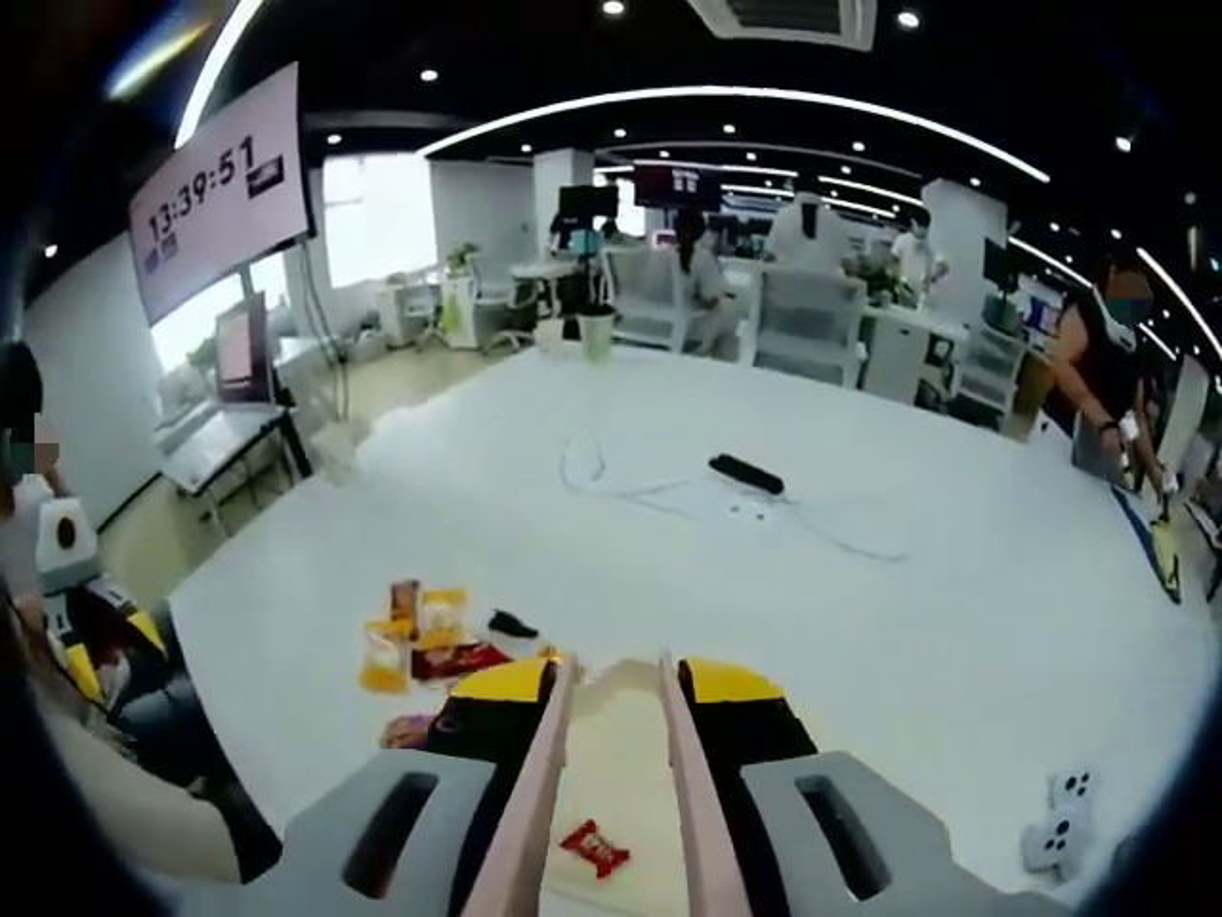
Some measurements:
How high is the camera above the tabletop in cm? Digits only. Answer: 32.5
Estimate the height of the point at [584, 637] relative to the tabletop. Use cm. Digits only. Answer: 0.0
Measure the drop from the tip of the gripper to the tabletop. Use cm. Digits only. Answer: 20.8
